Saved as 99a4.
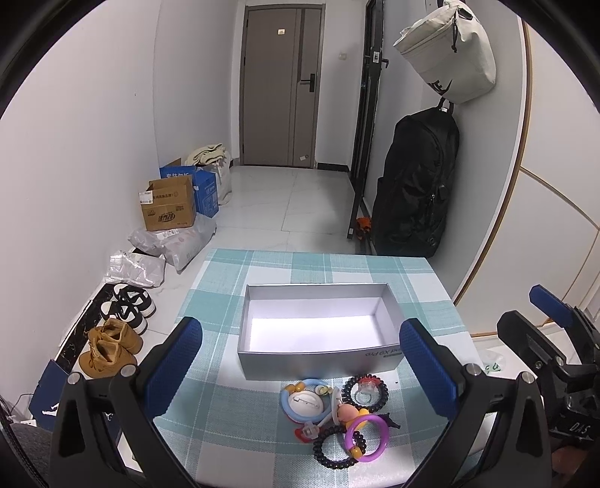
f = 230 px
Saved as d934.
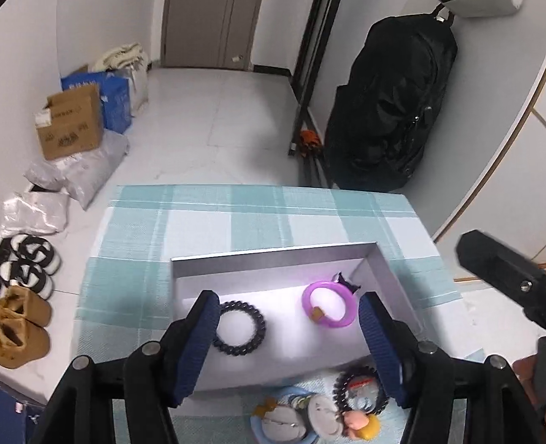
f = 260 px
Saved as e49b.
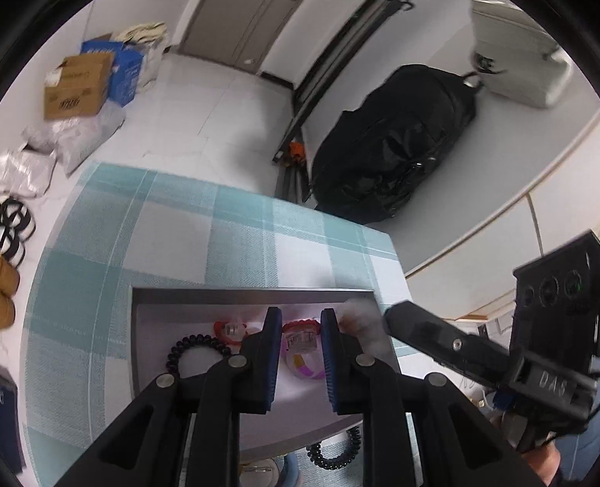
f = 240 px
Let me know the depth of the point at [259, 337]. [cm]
Roughly 9.3cm

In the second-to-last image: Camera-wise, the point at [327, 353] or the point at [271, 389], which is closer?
The point at [271, 389]

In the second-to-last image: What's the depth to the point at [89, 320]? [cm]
Roughly 18.1cm

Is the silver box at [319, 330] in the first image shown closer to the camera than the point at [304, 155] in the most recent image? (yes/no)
Yes

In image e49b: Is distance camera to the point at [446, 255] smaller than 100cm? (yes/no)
Yes

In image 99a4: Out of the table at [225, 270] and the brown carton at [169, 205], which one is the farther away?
The brown carton

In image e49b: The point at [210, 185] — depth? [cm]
Roughly 25.0cm

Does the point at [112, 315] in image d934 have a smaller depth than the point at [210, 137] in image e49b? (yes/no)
Yes

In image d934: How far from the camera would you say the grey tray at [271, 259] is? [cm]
Roughly 21.0cm

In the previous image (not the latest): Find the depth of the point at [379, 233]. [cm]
Roughly 32.6cm

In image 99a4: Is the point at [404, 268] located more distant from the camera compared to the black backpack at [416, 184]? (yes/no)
No

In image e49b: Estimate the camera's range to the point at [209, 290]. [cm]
Roughly 12.7cm

